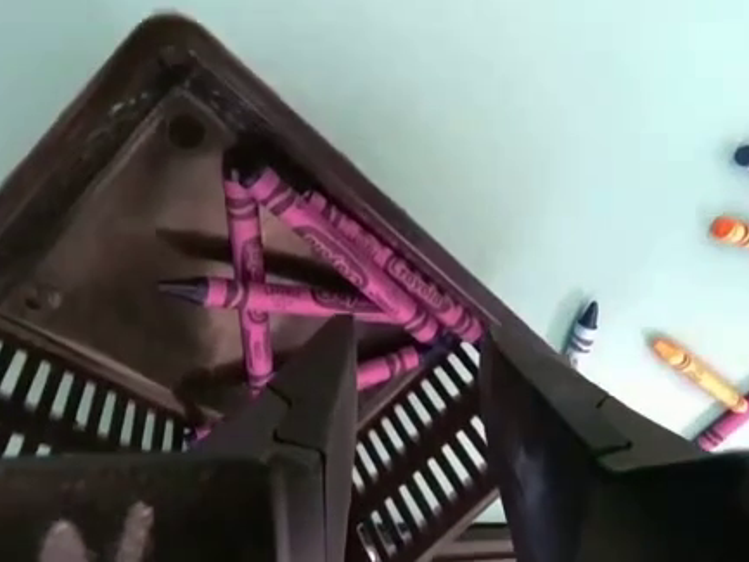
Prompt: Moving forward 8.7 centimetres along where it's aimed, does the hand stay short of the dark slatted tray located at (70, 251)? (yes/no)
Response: no

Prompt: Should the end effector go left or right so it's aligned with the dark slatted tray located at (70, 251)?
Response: left

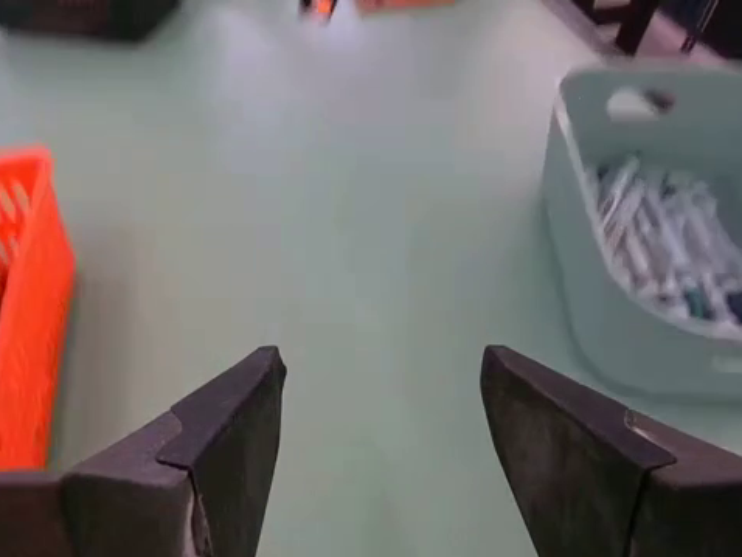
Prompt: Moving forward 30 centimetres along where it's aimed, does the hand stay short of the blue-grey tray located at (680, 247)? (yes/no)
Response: no

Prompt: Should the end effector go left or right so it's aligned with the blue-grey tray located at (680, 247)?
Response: right

